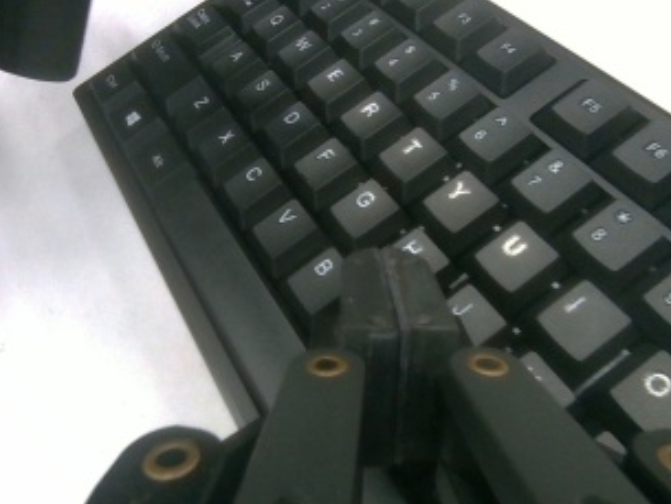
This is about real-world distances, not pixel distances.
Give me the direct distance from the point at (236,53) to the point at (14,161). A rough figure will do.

The estimated distance from the point at (14,161) to the point at (236,53) is 4 inches.

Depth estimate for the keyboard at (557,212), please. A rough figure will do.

The keyboard at (557,212) appears at a camera distance of 4 inches.

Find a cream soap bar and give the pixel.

I can't tell, because I don't see any cream soap bar.

